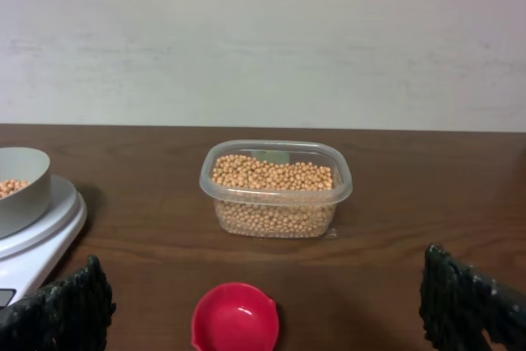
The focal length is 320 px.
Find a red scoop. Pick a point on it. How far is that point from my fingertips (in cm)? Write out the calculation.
Where the fingertips would meet: at (257, 289), depth ≈ 9.5 cm
Red scoop: at (235, 317), depth ≈ 25.6 cm
Forward = object depth - fingertip depth = 25.6 - 9.5 = 16.1 cm
Right of the fingertips ≈ -1.8 cm
Down from the fingertips ≈ 8.2 cm
Straight-line distance = √(forward² + right² + down²) = √(16.1² + (-1.8)² + 8.2²) = 18.2 cm
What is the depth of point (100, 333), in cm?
9.2
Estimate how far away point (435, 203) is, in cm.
41.9
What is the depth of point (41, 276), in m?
0.283
